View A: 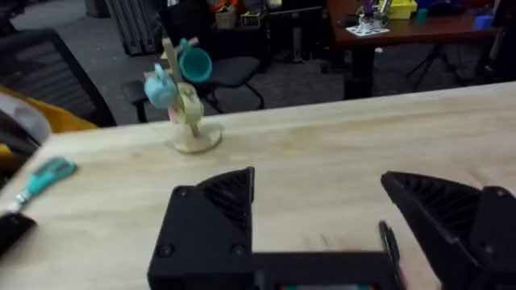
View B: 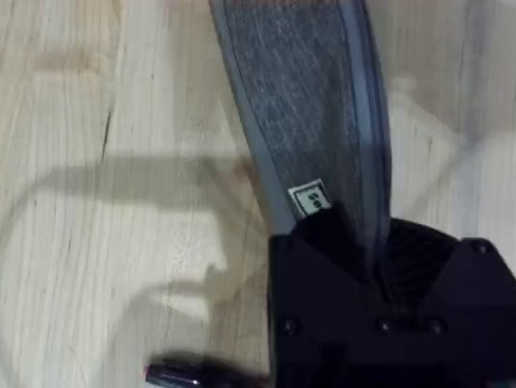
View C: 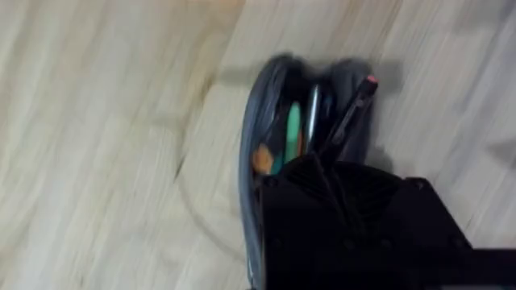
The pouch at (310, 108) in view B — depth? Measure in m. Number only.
0.19
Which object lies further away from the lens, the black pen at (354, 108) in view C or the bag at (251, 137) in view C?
bag
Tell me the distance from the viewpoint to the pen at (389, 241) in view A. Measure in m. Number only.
0.38
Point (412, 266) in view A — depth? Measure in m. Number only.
0.36
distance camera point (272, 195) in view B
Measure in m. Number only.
0.22
